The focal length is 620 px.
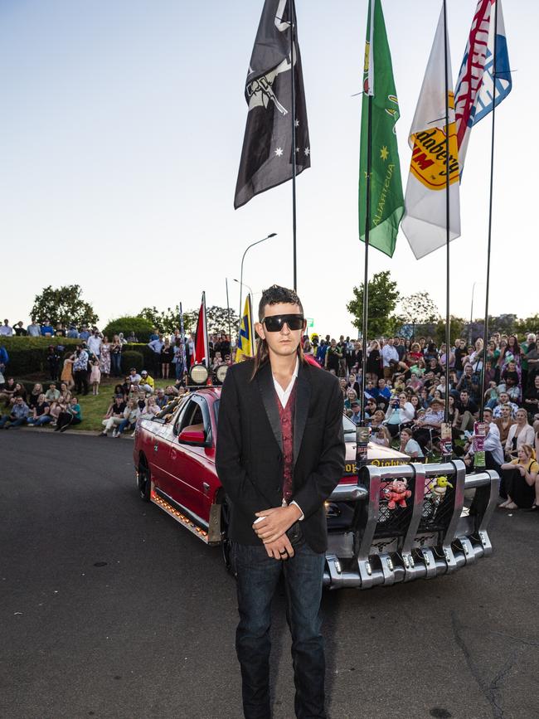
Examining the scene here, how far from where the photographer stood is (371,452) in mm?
6113

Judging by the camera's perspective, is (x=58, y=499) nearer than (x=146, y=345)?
Yes

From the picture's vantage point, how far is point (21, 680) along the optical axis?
3723mm

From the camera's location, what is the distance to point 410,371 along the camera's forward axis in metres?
17.5

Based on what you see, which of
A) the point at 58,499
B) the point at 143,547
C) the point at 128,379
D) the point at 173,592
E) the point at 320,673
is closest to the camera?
the point at 320,673

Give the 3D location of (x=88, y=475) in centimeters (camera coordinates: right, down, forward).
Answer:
(-330, 211, 1127)

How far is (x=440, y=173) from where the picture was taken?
24.7 feet

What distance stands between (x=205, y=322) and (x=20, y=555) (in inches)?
226

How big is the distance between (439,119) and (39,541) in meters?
6.79

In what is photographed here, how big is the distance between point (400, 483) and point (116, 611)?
2412 mm

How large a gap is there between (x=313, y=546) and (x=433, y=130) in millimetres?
6348

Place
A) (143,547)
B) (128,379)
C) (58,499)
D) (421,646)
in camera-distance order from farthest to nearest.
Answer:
1. (128,379)
2. (58,499)
3. (143,547)
4. (421,646)

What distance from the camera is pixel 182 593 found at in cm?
521

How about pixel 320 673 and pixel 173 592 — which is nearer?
pixel 320 673

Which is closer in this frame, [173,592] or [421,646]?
[421,646]

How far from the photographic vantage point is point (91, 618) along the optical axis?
4.68 m

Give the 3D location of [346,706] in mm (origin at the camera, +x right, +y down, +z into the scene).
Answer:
(424, 1919, 3420)

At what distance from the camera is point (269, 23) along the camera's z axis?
6977 millimetres

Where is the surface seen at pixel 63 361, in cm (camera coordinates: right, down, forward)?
(-915, 7, 2750)

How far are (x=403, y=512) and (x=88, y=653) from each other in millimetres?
2476

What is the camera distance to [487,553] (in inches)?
203

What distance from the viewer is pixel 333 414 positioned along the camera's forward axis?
9.27 feet

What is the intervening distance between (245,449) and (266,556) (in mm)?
479
